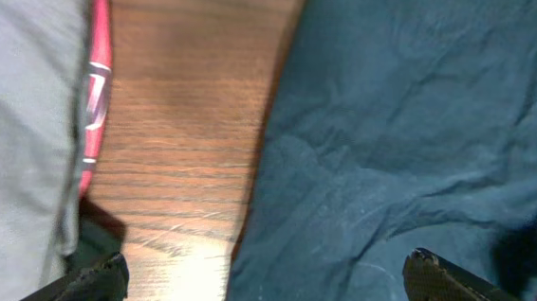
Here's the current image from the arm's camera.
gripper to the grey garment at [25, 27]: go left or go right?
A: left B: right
A
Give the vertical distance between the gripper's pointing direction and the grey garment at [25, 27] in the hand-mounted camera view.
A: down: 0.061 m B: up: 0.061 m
B
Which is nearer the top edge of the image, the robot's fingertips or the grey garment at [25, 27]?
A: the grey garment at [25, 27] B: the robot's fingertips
A
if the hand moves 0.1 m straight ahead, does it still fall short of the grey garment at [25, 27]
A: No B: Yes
B
